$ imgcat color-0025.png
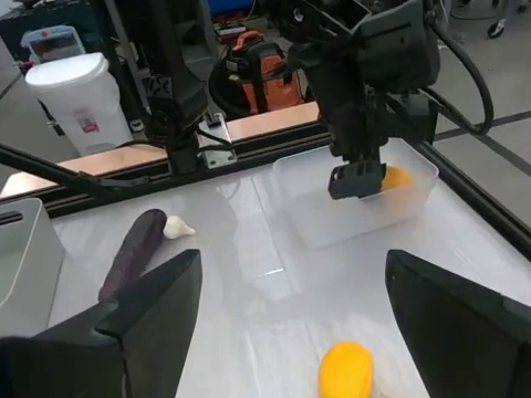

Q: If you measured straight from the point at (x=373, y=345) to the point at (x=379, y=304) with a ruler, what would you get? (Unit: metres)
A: 0.048 meters
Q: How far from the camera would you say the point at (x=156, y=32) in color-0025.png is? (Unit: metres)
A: 0.436 meters
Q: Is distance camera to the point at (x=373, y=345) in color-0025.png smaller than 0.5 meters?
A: yep
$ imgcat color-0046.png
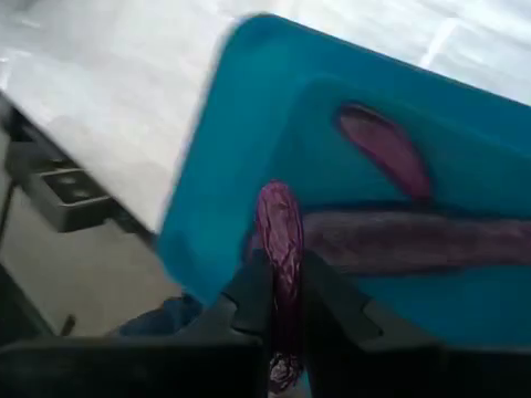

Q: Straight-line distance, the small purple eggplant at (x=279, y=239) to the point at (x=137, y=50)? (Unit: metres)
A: 0.222 meters
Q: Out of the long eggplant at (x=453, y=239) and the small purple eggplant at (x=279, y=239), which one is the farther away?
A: the long eggplant
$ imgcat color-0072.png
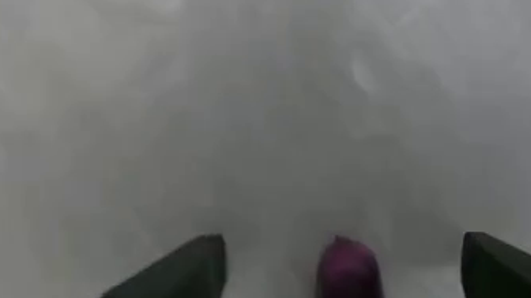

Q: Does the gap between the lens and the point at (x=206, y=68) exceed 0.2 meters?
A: nope
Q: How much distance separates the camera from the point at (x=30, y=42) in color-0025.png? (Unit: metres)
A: 2.154 meters
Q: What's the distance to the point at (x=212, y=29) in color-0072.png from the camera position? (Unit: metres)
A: 0.095 meters
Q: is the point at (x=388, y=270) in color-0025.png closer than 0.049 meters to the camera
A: nope
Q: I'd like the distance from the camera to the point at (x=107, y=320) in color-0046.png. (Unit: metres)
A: 1.615 meters
